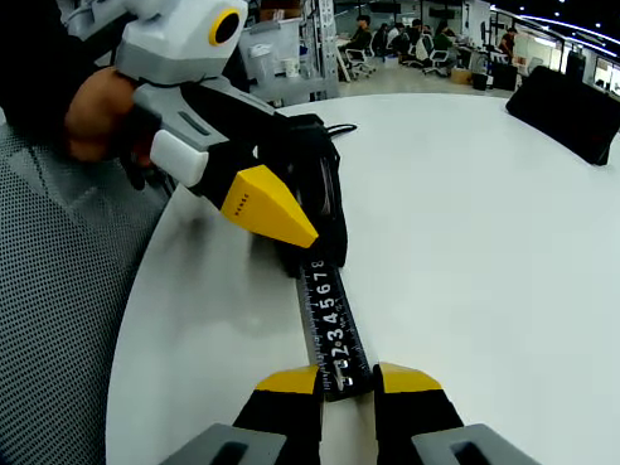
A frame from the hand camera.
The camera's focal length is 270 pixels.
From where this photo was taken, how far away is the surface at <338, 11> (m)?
Somewhere near 3.862m.

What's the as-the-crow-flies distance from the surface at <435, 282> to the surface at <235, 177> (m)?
Around 0.129m.

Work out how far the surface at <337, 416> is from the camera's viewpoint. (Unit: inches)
That's 4.1in.

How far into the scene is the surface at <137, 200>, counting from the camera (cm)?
The surface at <137, 200> sits about 24.6cm away.

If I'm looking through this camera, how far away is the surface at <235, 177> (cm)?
Its depth is about 11.7cm.

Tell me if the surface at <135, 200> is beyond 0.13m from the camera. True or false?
true

